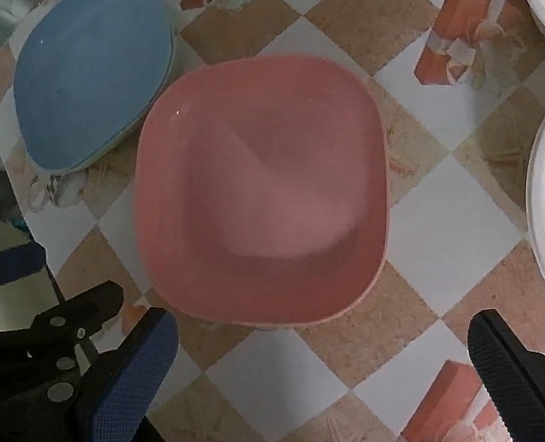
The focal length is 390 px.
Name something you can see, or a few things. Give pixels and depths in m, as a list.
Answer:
- blue square plate (93, 66): 0.251 m
- pink square plate (262, 191): 0.218 m
- checkered table (443, 228): 0.189 m

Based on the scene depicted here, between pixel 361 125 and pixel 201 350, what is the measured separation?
0.530ft

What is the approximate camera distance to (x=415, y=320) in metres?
0.192

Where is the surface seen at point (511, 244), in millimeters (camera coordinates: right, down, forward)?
(128, 14, 178)

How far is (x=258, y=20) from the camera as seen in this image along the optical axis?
0.224 metres

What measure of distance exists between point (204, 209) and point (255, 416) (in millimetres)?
130

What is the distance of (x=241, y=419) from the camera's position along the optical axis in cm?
21.7

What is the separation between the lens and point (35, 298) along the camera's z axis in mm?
689

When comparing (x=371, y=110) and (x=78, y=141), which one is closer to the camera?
(x=371, y=110)

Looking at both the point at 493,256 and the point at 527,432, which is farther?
the point at 493,256

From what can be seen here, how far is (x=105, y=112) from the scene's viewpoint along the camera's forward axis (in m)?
0.243

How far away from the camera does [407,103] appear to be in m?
0.197

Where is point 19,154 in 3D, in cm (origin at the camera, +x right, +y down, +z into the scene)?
(-22.3, -5.4, 27.9)

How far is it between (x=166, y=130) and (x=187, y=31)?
7.9cm

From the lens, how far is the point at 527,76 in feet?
0.578

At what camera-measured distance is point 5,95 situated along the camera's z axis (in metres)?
0.291

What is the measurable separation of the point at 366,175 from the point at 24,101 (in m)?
0.259

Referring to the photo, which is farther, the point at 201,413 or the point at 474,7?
the point at 201,413
